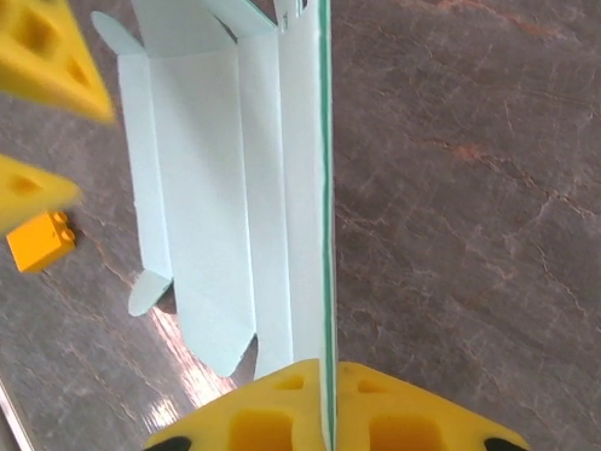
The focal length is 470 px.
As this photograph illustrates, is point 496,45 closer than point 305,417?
No

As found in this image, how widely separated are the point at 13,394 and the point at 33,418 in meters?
0.024

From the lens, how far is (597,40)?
298 millimetres

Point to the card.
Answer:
[307, 151]

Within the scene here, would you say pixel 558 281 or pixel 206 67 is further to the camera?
pixel 558 281

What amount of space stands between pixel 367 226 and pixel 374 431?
0.816 ft

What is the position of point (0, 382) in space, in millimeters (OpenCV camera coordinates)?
(-219, 115, 366)

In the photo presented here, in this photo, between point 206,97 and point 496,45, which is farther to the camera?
point 496,45

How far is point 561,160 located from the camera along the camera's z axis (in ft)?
0.958

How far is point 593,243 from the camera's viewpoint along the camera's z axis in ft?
0.918

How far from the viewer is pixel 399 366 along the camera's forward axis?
298 mm

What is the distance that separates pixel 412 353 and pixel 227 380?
12.3 cm

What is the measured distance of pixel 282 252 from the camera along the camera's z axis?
0.674 ft

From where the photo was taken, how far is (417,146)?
317 mm

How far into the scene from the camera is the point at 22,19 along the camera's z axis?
0.452 ft

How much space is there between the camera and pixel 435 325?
0.972 feet

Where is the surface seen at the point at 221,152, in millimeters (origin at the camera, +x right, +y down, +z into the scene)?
(-38, -35, 231)

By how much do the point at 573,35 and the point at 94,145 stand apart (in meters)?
0.362
